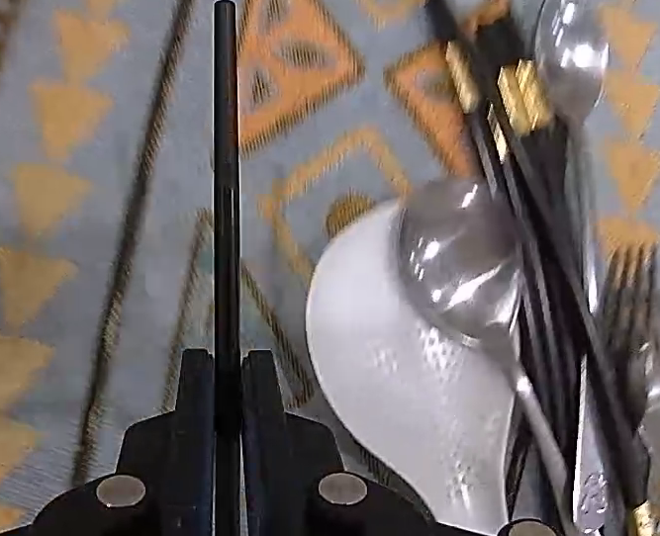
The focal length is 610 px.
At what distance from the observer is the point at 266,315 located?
0.602 feet

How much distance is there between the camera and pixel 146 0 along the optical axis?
7.41 inches

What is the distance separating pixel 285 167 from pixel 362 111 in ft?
0.104

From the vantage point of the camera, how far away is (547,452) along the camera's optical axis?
0.186 meters

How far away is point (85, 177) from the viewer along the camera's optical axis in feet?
0.594

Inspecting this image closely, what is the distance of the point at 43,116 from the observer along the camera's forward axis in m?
0.181

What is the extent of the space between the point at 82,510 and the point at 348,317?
0.111 meters

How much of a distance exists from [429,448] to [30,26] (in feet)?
0.633

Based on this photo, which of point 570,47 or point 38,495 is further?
point 570,47

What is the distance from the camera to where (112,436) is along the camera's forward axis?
175 millimetres

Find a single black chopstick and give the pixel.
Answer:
(227, 147)

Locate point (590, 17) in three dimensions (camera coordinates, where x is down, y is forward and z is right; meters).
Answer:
(-0.090, 0.203, 0.103)

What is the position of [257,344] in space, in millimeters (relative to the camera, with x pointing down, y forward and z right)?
(23, 182, -21)

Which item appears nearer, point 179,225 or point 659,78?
point 179,225

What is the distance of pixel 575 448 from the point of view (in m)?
0.186

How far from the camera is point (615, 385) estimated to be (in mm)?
186

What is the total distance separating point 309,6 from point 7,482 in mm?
189
